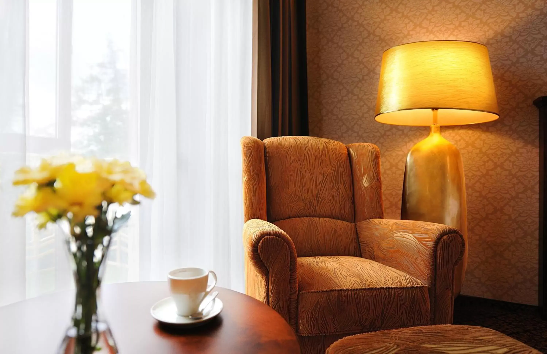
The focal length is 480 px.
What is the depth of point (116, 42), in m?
1.804
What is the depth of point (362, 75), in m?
2.717
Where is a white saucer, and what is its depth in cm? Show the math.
Location: (174, 319)
Edges: (150, 312), (219, 313)
Apparent size = sqrt((219 - 150)**2 + (313 - 312)**2) = 69 px
Physical size ~ 15.2 cm
Distance from the camera = focal length * physical size / apparent size = 480 * 15.2 / 69 = 105.7 cm
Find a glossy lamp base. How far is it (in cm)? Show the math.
Location: (437, 189)
Edges: (432, 125), (458, 293)
Apparent size = sqrt((458 - 432)**2 + (293 - 125)**2) = 170 px
Physical size ~ 75.4 cm
Distance from the camera = focal length * physical size / apparent size = 480 * 75.4 / 170 = 212.9 cm
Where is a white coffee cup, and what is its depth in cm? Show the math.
Location: (190, 288)
Edges: (177, 313), (200, 268)
Apparent size = sqrt((200 - 177)**2 + (313 - 268)**2) = 51 px
Physical size ~ 10.9 cm
Distance from the camera = focal length * physical size / apparent size = 480 * 10.9 / 51 = 102.6 cm
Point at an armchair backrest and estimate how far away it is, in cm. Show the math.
Location: (312, 190)
Edges: (243, 166), (382, 215)
Apparent size = sqrt((382 - 243)**2 + (215 - 166)**2) = 147 px
Physical size ~ 62.9 cm
Distance from the camera = focal length * physical size / apparent size = 480 * 62.9 / 147 = 205.4 cm
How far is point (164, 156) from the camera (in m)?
1.942
